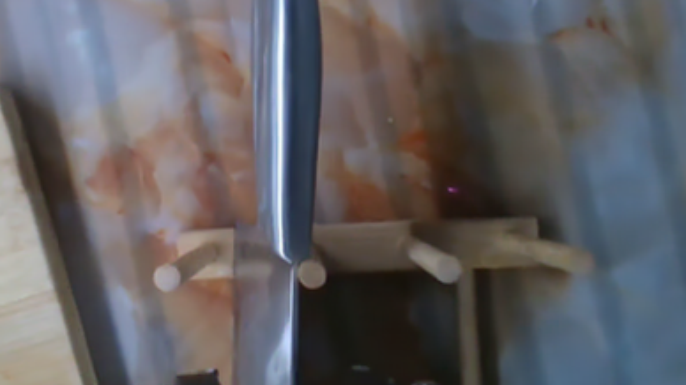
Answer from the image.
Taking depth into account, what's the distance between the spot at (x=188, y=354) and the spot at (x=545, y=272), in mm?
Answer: 164 millimeters
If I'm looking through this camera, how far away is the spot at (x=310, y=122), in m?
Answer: About 0.265 meters.
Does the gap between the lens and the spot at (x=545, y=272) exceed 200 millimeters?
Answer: yes
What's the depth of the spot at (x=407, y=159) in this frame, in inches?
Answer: About 14.2 inches.
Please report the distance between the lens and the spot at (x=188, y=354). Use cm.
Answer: Approximately 35.8 centimeters.
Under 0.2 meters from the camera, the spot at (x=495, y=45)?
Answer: no
